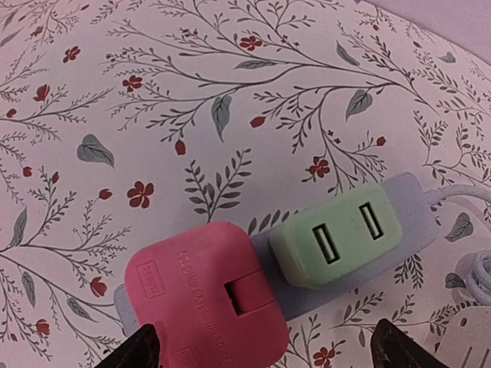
If someone looks at this photo as it is, which side, right or left, should they search for the pale green adapter?
=> right
Reading the image from its right edge, does the pale green adapter come later than the white plug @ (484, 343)?
=> yes
In a NumPy image array indexed as img[row, col] with row 0 at the top, is the row index of the pale green adapter larger than that of the white plug?
=> no
